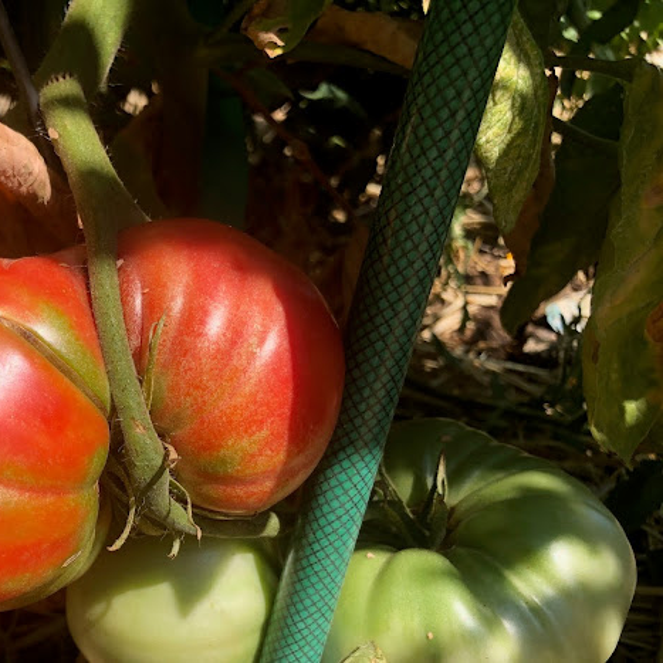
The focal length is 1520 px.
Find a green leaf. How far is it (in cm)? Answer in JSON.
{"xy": [571, 210], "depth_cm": 40.9}
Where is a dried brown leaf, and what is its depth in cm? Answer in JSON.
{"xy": [369, 33], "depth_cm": 36.5}
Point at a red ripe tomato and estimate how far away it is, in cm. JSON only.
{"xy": [36, 408], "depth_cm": 30.7}
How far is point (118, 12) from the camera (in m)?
0.357
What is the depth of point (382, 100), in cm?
49.4
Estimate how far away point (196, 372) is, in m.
0.316
